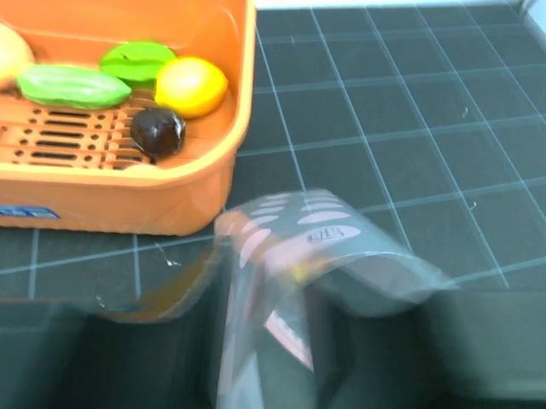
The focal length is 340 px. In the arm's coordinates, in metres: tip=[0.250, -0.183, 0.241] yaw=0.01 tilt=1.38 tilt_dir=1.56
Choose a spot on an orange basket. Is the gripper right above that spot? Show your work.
Orange basket: at (74, 174)
Where the gripper would land: (243, 328)
Error right in the picture ~ -0.121 m
Error up in the picture ~ 0.069 m
Picture right, in the arm's axes = (cos(yaw), sin(yaw)) = (cos(0.01), sin(0.01)) = (1.000, 0.010)
Picture up, in the arm's axes = (-sin(yaw), cos(yaw)) = (-0.010, 1.000)
Move = error right * picture right + error up * picture up = -0.121 * (1.000, 0.010) + 0.069 * (-0.010, 1.000) = (-0.122, 0.068) m
Target = tip + move = (0.250, -0.183) + (-0.122, 0.068) = (0.128, -0.115) m
Distance to move = sqrt((-0.122)**2 + 0.068**2) = 0.140 m
Lined up (within 0.02 m)? 0.140 >= 0.02, so no
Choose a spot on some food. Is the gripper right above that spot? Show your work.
Food: at (192, 85)
Where the gripper would land: (243, 328)
Error right in the picture ~ -0.071 m
Error up in the picture ~ 0.253 m
Picture right, in the arm's axes = (cos(yaw), sin(yaw)) = (cos(0.01), sin(0.01)) = (1.000, 0.010)
Picture up, in the arm's axes = (-sin(yaw), cos(yaw)) = (-0.010, 1.000)
Move = error right * picture right + error up * picture up = -0.071 * (1.000, 0.010) + 0.253 * (-0.010, 1.000) = (-0.074, 0.252) m
Target = tip + move = (0.250, -0.183) + (-0.074, 0.252) = (0.176, 0.069) m
Distance to move = sqrt((-0.074)**2 + 0.252**2) = 0.263 m
Lined up (within 0.02 m)? 0.263 >= 0.02, so no
